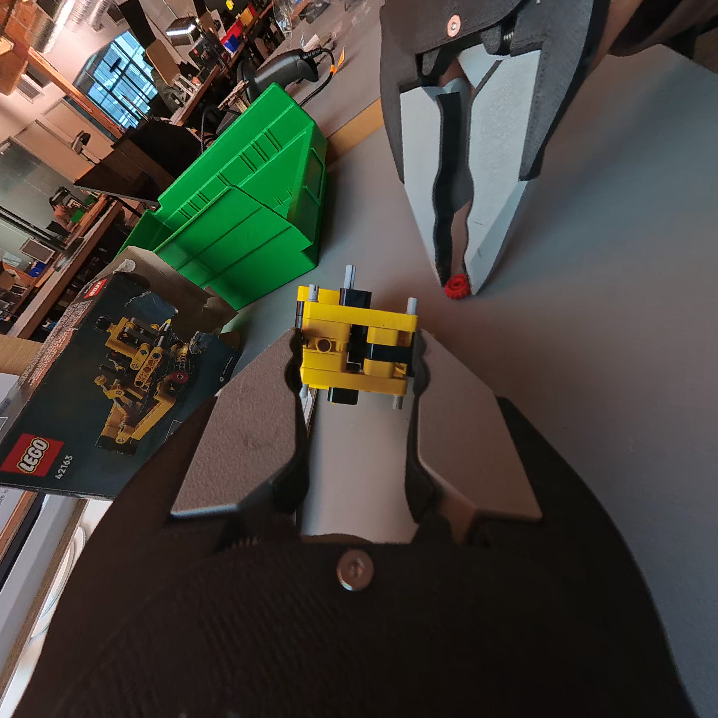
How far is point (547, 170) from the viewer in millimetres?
197

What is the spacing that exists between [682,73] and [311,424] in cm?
30.5

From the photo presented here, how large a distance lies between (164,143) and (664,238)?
2.939 metres

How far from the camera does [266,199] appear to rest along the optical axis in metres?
0.431

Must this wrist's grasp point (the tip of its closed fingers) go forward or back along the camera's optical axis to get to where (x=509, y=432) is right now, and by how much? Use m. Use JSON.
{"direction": "back", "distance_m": 0.072}

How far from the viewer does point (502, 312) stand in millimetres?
168

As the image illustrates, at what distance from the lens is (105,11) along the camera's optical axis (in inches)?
189.27

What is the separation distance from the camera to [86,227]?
2871 mm

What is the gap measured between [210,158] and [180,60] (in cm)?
436.3

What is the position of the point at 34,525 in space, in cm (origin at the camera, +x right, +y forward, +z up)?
(-22.2, 20.6, -11.4)

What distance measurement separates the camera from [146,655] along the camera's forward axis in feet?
0.135

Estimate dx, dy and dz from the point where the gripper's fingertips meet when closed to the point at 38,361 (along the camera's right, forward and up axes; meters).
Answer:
(-0.200, 0.036, -0.016)

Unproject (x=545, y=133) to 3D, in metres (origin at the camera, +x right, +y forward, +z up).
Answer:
(0.071, 0.114, 0.085)

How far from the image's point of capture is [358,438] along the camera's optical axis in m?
0.182

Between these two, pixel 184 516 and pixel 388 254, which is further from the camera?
pixel 388 254

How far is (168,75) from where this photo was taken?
8.107 feet

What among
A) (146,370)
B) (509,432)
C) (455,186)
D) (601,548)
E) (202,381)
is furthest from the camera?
(202,381)

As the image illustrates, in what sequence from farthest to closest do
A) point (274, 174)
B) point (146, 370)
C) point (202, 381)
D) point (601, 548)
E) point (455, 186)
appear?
point (274, 174), point (202, 381), point (146, 370), point (455, 186), point (601, 548)

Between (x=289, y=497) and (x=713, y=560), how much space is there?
0.129 m

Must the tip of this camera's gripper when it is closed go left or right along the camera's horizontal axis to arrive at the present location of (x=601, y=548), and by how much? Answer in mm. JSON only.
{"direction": "right", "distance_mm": 45}

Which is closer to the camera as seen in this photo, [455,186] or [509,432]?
[509,432]

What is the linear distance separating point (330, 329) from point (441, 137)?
0.106m

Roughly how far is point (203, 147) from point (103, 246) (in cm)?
129.5

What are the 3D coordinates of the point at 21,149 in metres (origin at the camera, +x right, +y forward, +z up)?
(-5.351, 4.781, 3.321)

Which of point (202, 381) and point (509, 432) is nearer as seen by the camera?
point (509, 432)

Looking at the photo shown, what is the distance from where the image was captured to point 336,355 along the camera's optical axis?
14.6cm

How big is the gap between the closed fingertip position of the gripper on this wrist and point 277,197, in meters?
0.368
